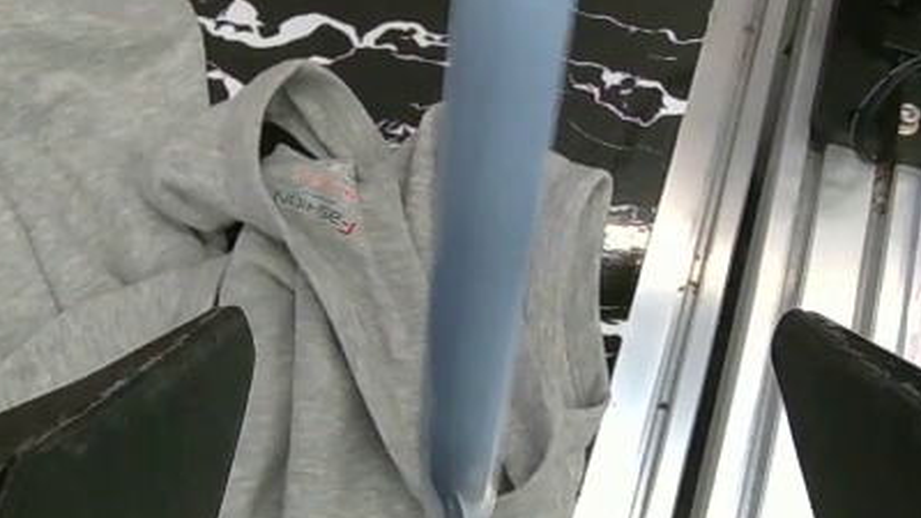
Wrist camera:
The arm's lateral step to align the jaws with the grey cloth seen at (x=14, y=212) is 183mm to the left.
Moving straight along its axis, the tool tip reaches the level of the grey cloth after 124mm.
